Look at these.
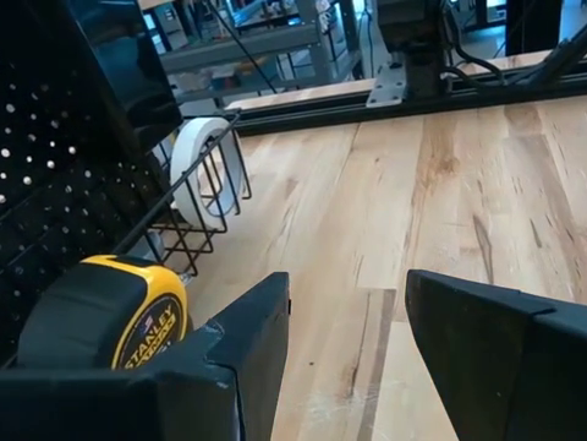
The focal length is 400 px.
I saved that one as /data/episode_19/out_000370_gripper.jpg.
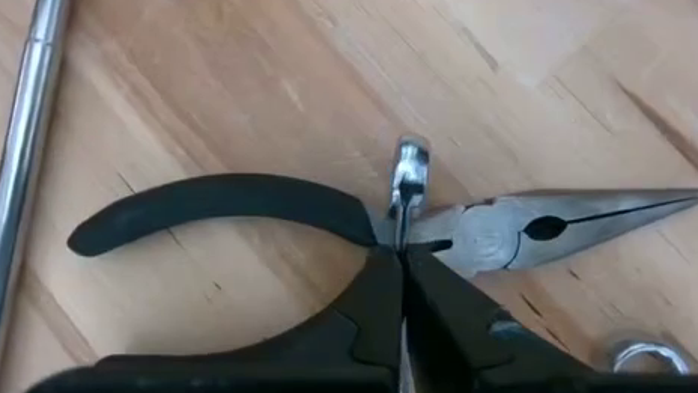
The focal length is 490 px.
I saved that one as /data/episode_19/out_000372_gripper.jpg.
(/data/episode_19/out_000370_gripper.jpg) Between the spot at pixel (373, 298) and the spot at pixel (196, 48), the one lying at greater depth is the spot at pixel (196, 48).
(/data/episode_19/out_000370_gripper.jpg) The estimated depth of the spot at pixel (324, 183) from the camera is 46.4 centimetres.
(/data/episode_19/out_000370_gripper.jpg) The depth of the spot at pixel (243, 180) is 42.0 centimetres.
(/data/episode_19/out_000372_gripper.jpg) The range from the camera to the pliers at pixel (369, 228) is 12.0 centimetres.
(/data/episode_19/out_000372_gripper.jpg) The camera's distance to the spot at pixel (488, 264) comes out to 11.7 centimetres.
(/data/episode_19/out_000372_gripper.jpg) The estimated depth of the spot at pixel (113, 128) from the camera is 13.1 centimetres.
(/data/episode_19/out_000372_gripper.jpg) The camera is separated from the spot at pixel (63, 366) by 12.9 centimetres.
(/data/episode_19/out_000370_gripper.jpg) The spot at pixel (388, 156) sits 47.1 centimetres from the camera.
